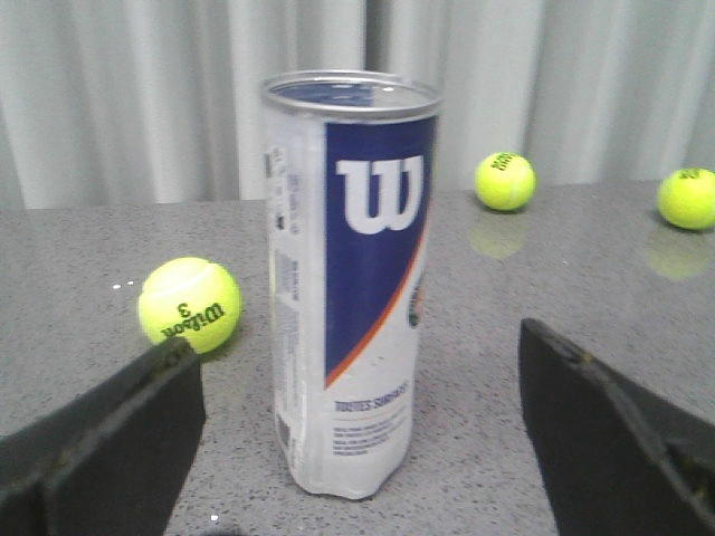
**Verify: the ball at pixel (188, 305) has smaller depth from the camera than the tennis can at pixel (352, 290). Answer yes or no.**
No

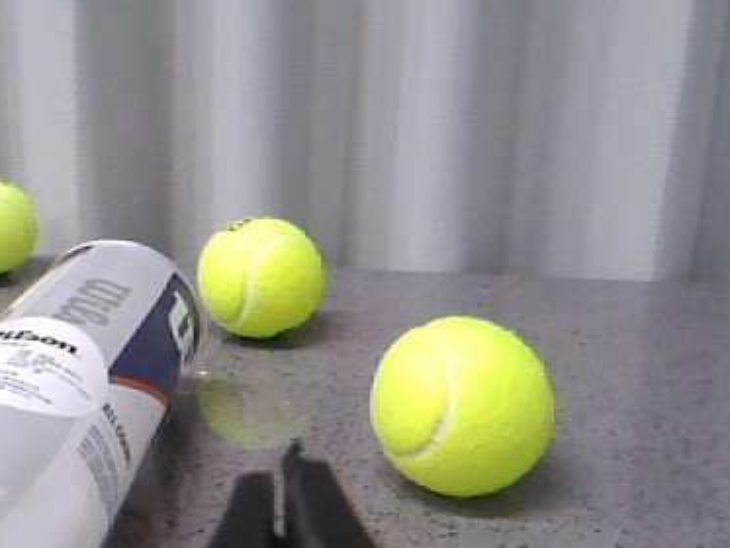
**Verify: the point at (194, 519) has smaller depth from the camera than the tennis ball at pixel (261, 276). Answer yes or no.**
Yes

